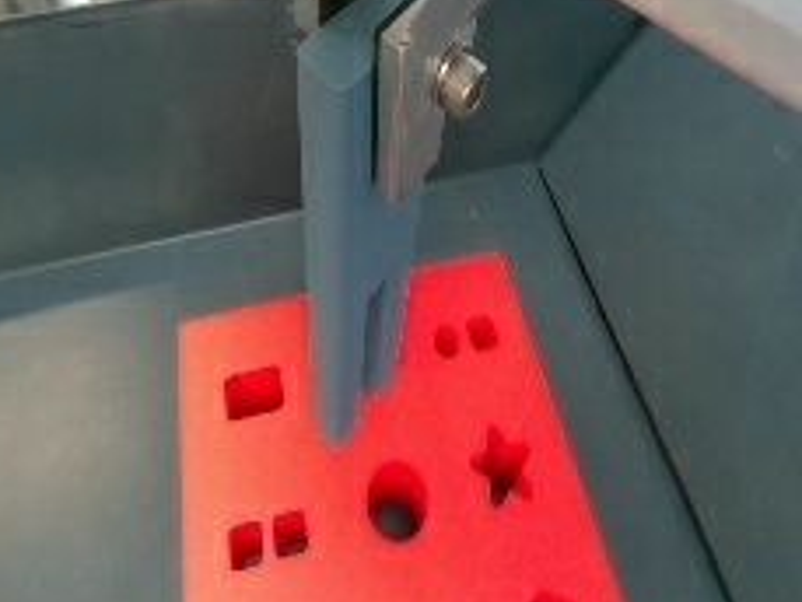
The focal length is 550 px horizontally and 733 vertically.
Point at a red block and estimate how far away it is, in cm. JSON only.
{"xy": [436, 523], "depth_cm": 30.5}
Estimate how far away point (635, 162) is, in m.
0.42
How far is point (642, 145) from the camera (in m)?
0.42
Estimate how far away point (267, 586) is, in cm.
28.9
